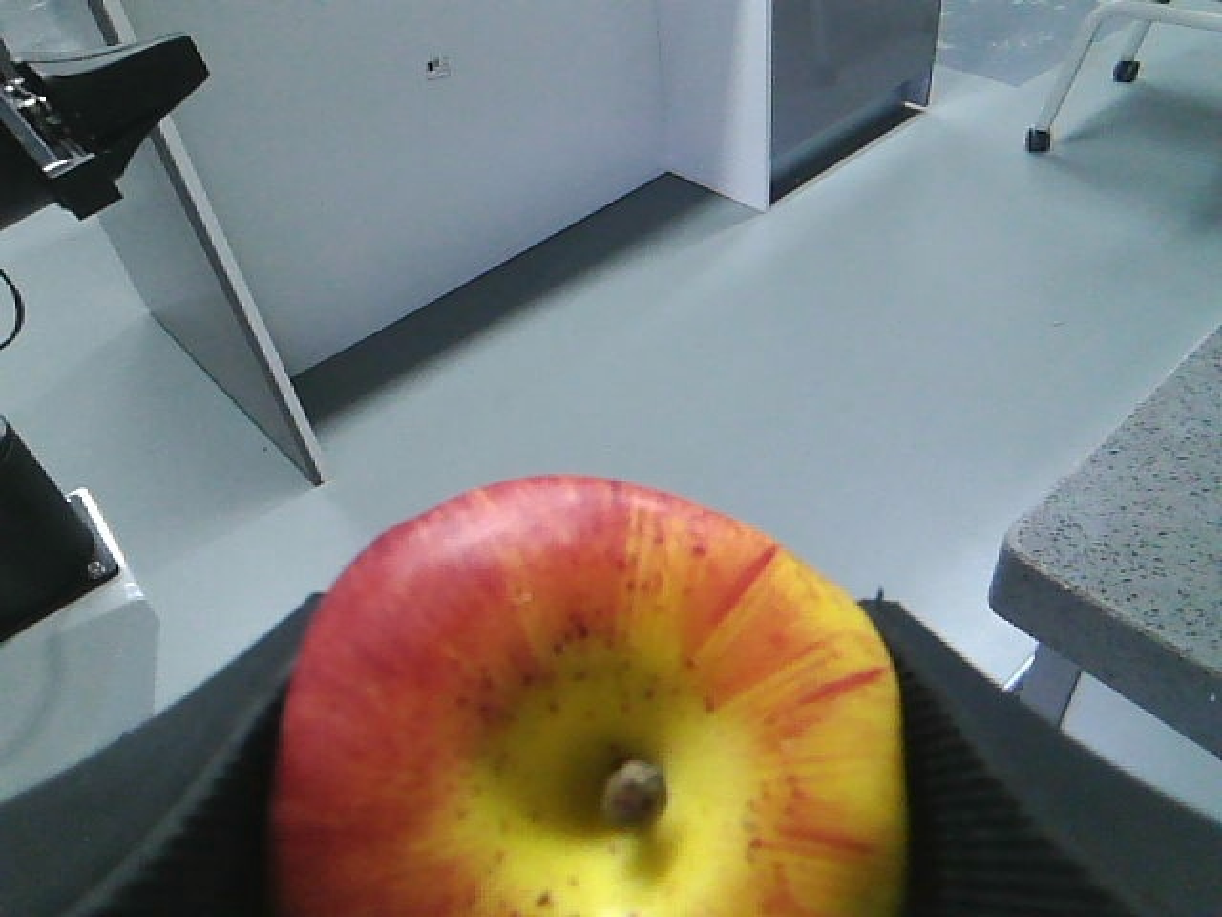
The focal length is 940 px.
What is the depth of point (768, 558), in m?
0.10
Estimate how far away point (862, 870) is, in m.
0.08
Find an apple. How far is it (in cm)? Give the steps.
Location: (579, 696)
Opposite edges: (287, 696), (898, 696)
Apparent size = 898 - 287 = 611 px
Real size ≈ 5.8 cm
Depth = focal length * real size / apparent size = 940 * 5.8 / 611 = 8.9 cm
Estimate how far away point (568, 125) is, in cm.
207.3
